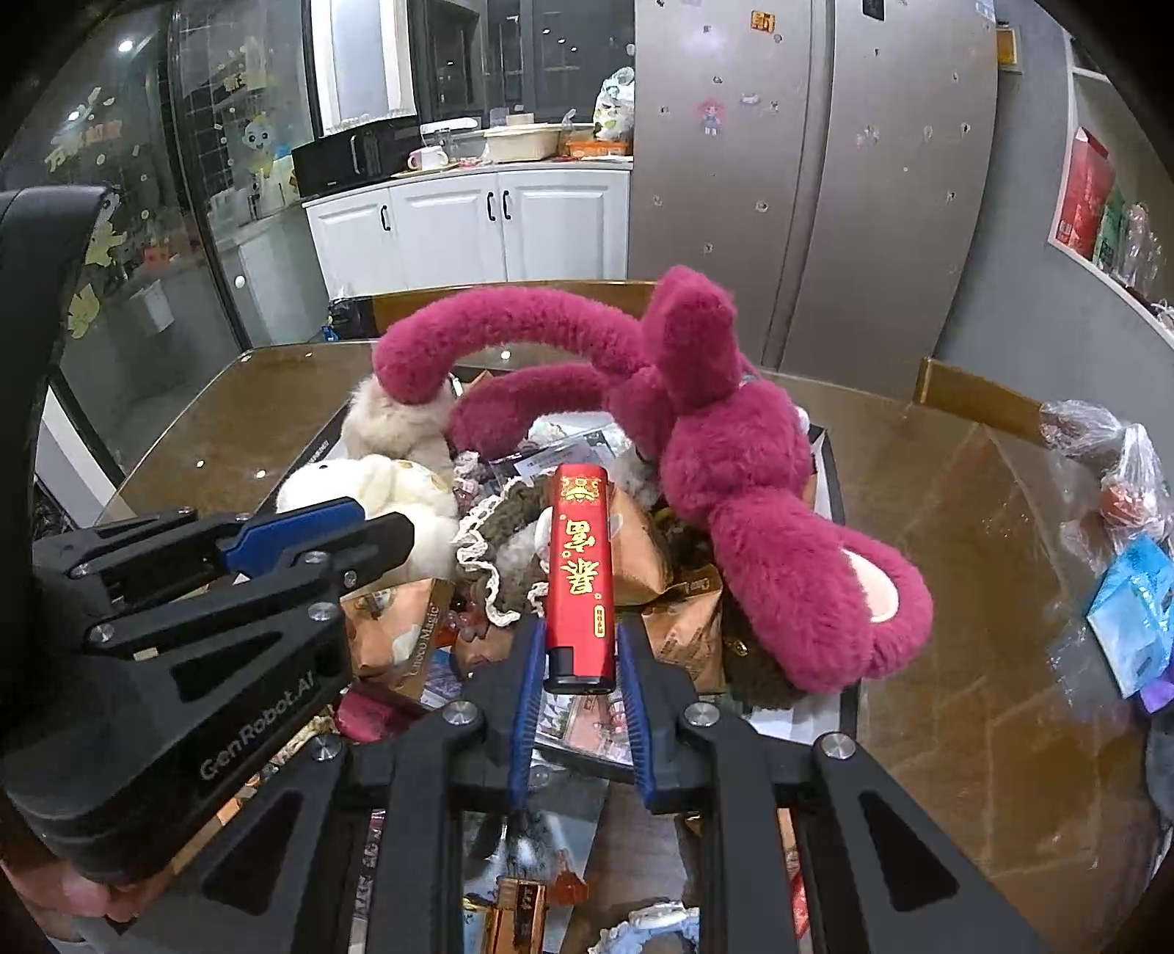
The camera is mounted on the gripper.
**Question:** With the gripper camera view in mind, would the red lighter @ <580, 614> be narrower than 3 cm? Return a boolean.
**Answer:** true

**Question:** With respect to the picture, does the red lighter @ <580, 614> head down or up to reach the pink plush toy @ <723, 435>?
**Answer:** up

